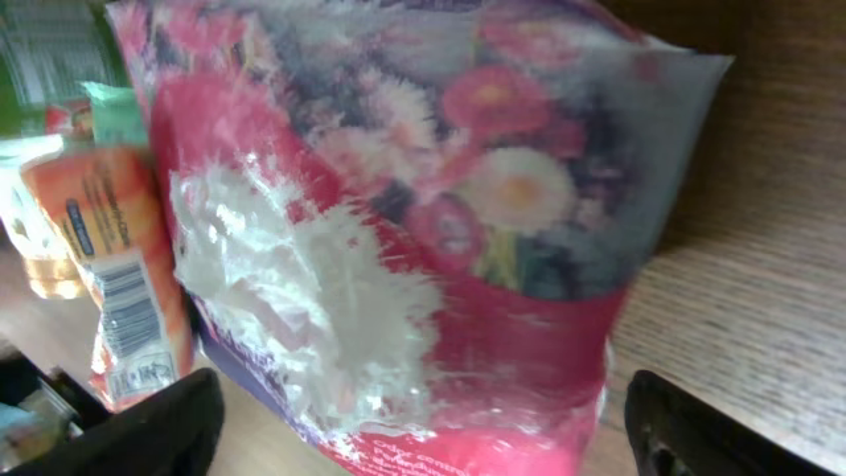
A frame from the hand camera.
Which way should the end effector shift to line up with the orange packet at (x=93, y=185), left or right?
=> left
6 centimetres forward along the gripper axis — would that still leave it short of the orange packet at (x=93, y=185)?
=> no
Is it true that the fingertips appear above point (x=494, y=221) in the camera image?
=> no
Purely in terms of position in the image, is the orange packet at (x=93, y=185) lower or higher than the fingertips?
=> higher
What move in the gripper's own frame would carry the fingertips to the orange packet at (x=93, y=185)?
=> left: 8.4 centimetres / up: 3.8 centimetres / forward: 3.2 centimetres
